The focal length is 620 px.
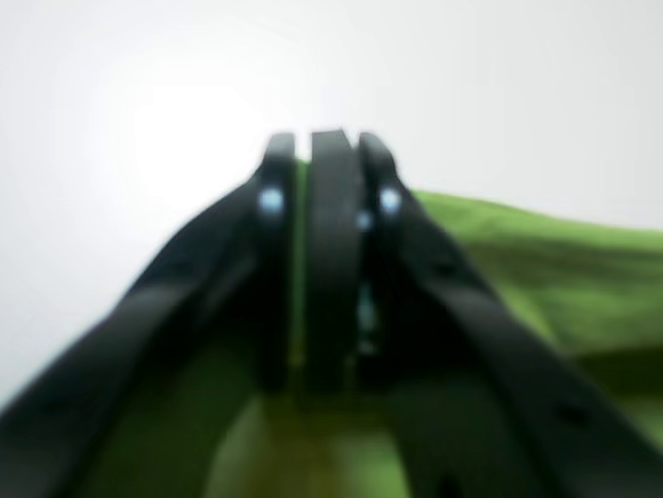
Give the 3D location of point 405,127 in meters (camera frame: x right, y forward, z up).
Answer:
(0.023, 0.198, 0.039)

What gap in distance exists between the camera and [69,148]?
180mm

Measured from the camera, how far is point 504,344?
0.073 metres

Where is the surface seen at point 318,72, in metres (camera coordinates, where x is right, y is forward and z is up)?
(-0.004, 0.200, 0.058)

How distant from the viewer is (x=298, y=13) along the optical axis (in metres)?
0.206

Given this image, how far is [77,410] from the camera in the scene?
0.200 ft

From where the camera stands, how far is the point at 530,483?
6.0cm

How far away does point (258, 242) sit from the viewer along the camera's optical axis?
96 mm

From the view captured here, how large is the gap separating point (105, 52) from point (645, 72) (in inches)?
7.24

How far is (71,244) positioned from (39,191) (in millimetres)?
19

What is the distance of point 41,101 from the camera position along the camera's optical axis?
0.183 m

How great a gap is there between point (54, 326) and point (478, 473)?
0.129 metres

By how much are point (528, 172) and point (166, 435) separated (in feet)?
0.515

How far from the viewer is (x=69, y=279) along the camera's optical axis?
0.553 ft

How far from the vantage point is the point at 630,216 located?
0.199 m

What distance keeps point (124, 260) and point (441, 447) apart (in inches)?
4.62

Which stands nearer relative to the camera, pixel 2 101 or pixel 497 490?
pixel 497 490

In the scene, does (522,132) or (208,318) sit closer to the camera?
(208,318)

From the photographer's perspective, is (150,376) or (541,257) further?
(541,257)

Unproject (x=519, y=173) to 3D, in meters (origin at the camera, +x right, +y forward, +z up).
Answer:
(0.060, 0.199, 0.024)

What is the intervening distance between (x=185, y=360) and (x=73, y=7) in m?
0.163
